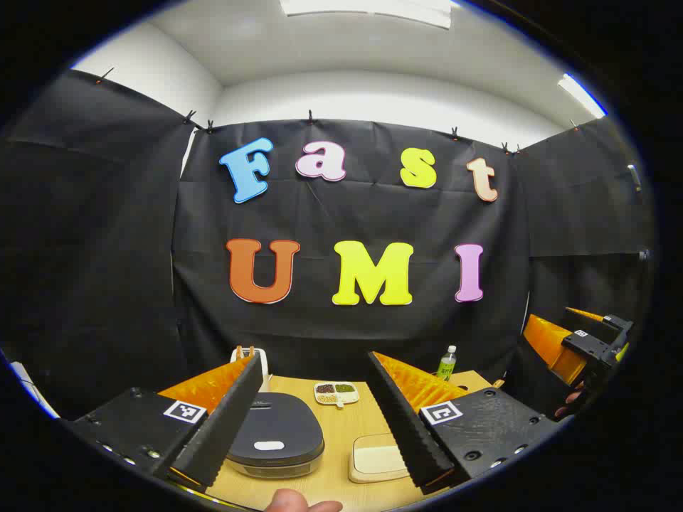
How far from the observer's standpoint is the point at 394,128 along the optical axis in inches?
37.44

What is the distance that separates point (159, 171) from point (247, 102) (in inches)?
32.43

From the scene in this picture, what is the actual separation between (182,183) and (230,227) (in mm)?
371

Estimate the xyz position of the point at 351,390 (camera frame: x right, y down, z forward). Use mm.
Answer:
(44, 526, 660)

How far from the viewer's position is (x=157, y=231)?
696 mm

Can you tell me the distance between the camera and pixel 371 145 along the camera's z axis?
0.940 meters

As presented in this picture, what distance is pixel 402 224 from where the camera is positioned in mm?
929

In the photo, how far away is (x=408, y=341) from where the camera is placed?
34.17 inches

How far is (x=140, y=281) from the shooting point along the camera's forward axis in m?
0.607

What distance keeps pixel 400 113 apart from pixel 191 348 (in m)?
1.796

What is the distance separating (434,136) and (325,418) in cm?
142.9

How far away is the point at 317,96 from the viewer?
104.3 centimetres

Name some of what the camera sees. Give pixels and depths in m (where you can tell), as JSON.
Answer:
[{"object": "wooden table", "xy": [343, 427], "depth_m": 0.454}, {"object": "green bottle", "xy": [447, 363], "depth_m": 0.643}, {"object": "white chopstick holder", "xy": [245, 350], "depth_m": 0.666}, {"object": "dark rice cooker", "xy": [275, 434]}]

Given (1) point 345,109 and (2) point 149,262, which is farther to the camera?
(1) point 345,109

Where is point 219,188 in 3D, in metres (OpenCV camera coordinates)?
(-0.546, -0.351, 0.880)

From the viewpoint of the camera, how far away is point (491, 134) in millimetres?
1008

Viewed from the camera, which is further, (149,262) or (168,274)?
(168,274)

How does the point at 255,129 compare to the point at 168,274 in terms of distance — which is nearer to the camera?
the point at 168,274
